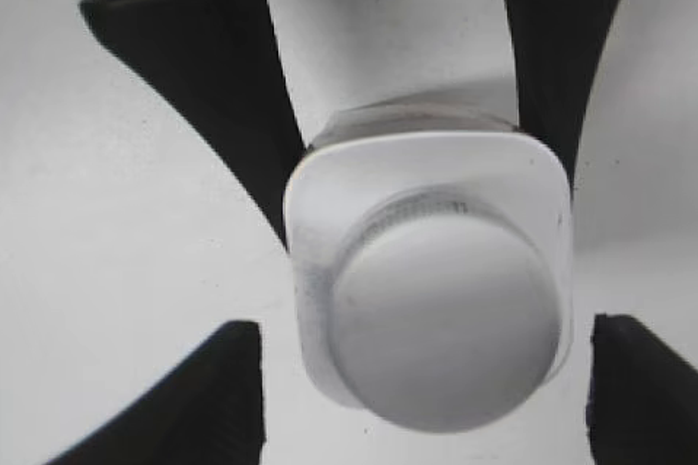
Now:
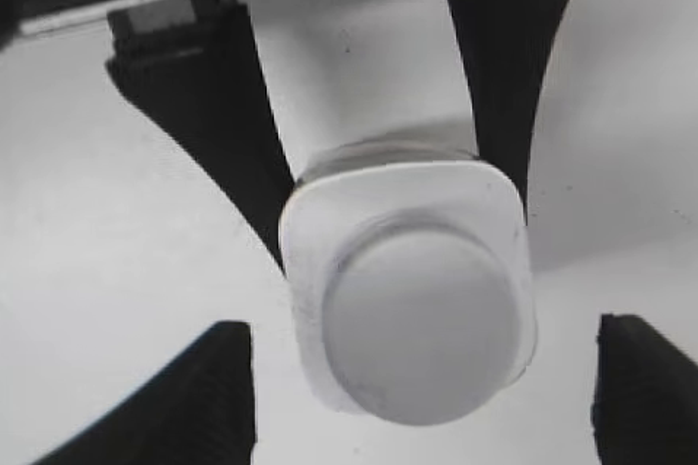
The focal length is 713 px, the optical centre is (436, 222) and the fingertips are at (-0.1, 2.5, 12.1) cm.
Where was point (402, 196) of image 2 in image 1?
[429, 169]
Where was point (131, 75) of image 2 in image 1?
[108, 16]
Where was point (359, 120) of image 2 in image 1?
[385, 77]
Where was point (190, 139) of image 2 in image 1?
[177, 93]
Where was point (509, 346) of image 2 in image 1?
[543, 351]
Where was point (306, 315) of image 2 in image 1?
[311, 298]
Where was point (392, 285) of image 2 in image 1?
[412, 273]
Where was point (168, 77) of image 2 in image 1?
[151, 21]
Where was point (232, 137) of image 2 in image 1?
[231, 95]
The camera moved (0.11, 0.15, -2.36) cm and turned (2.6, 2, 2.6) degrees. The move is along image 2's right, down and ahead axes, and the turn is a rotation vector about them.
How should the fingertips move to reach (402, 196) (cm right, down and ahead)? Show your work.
In image 1: (429, 169)
Lens distortion: small
Corrected for the turn = (429, 169) rotated by (-2.6, -2, -2.6) degrees = (402, 202)
Parallax in y = 202 - 196 = 6 px, too small to triangulate
Estimated depth ≈ 14.2 cm
Right of the camera = (x - centre x) × depth / focal length = (402 - 436) × 14.2 / 713 = -0.7 cm
Down from the camera = (y - centre y) × depth / focal length = (196 - 222) × 14.2 / 713 = -0.5 cm
From the fingertips = (right, down, depth) - fingertips = (-0.7, -0.5, 14.2) - (-0.1, 2.5, 12.1) = (-0.6, -3.0, 2.1) cm
Between the fingers? no
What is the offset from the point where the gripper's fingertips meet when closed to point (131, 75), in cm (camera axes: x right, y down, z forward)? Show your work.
In image 1: (108, 16)
Lens distortion: small
Corrected for the turn = (108, 16) rotated by (-2.6, -2, -2.6) degrees = (73, 63)
Parallax in x = 73 - 131 = -58 px
Pixels from centre = 73 - 436 = -363 px
Depth = (focal length × move right - pixels from centre × move ahead) / parallax = (713 × 0.11 - (-363) × (-2.36)) / (-58) = (78.43 - 856.68) / (-58) = -778.25 / (-58) = 13.4 cm
Right of the camera = (x - centre x) × depth / focal length = (131 - 436) × 13.4 / 713 = -5.7 cm
Down from the camera = (y - centre y) × depth / focal length = (75 - 222) × 13.4 / 713 = -2.8 cm
From the fingertips = (right, down, depth) - fingertips = (-5.7, -2.8, 13.4) - (-0.1, 2.5, 12.1) = (-5.6, -5.3, 1.3) cm
Between the fingers? no
